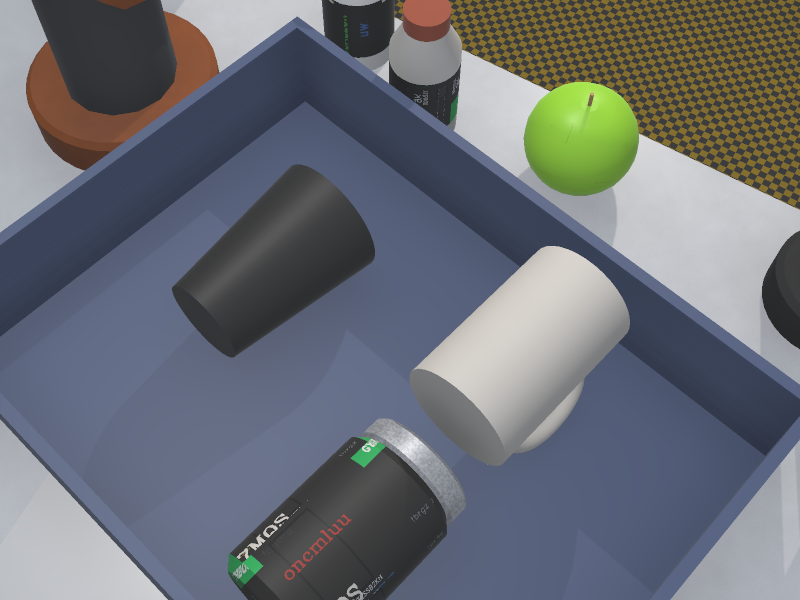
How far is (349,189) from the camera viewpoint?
2.269 feet

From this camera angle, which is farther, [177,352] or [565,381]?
[177,352]

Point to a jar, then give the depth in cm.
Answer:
(353,522), 50.4 cm

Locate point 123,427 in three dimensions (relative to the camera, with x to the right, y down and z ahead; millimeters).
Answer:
(-163, 75, 605)

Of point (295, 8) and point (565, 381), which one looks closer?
point (565, 381)

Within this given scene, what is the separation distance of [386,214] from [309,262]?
0.105 m

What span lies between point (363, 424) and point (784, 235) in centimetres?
30.8

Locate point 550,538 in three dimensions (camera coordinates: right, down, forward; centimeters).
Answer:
(8.4, 13.3, 57.4)

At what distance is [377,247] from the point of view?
2.195 feet

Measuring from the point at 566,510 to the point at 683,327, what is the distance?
122mm

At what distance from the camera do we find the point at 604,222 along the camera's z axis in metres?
0.684

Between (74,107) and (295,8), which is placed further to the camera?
(295,8)

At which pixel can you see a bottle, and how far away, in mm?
(427, 58), 645 mm

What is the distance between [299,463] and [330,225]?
13.9cm

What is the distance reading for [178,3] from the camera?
0.781 meters

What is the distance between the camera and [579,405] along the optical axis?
2.015 feet

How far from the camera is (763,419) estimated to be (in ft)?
1.888

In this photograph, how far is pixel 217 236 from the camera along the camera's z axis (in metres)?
0.672

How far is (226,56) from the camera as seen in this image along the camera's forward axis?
75.5cm
